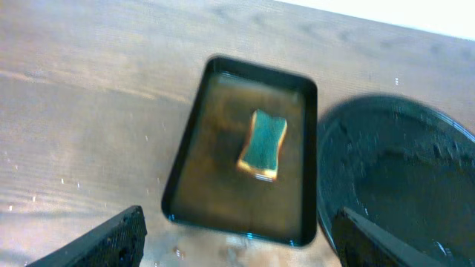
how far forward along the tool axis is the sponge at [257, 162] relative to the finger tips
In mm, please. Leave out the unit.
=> 204
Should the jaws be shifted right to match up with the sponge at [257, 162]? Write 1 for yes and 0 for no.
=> 1
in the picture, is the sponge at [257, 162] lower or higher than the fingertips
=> higher
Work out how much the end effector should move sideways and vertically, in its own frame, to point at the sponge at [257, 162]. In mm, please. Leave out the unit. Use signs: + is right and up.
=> (24, -104)
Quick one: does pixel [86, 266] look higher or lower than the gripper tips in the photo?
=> lower
